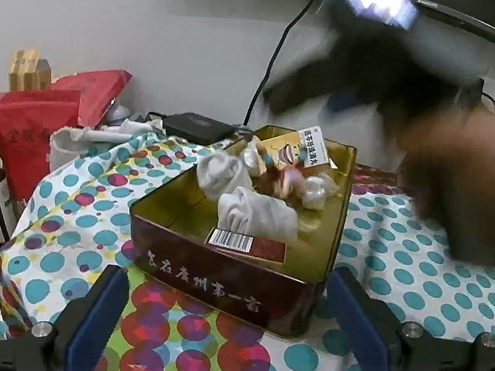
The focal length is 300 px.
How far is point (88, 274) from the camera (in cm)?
22.1
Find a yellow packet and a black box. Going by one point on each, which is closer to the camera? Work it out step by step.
Yellow packet: pixel (283, 151), depth ≈ 33.3 cm
Black box: pixel (198, 127), depth ≈ 54.3 cm
Comparison: 33.3 < 54.3
Answer: yellow packet
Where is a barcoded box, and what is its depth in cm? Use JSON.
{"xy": [247, 244], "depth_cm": 22.9}
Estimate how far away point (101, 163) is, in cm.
40.2
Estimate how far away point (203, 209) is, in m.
0.316
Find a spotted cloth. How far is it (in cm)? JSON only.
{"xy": [401, 277], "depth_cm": 25.5}
